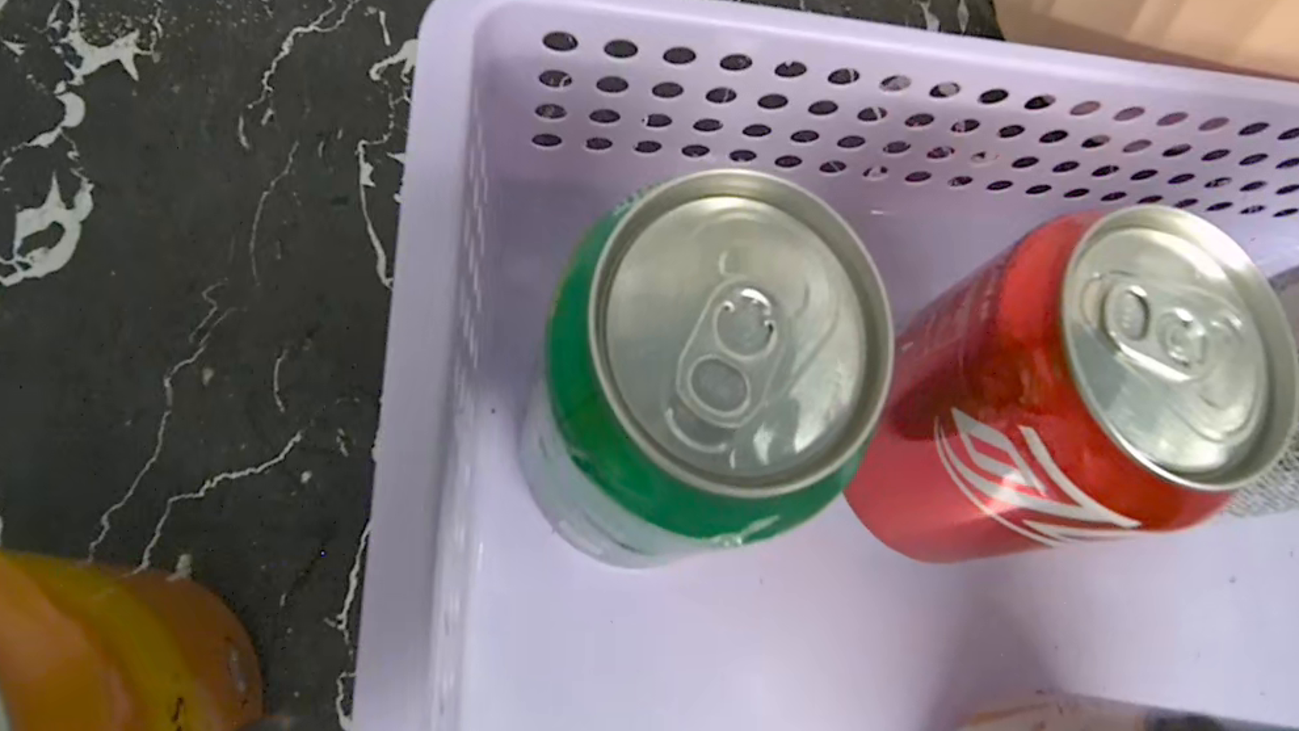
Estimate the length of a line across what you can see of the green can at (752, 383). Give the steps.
Real size ≈ 5.9 cm
Edge pixels: (546, 335), (879, 413)
Size in pixels = √((879 - 546)² + (413 - 335)²) = 342 px
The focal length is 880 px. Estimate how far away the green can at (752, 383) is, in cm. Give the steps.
Distance = focal length × real size / size in pixels = 880 × 5.9 / 342 = 15.2 cm
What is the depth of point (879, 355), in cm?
15.6
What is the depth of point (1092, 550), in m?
0.279
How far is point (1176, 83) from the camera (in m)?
0.242
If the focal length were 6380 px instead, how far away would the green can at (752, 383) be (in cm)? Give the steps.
Distance = focal length × real size / size in pixels = 6380 × 5.9 / 342 = 110.1 cm
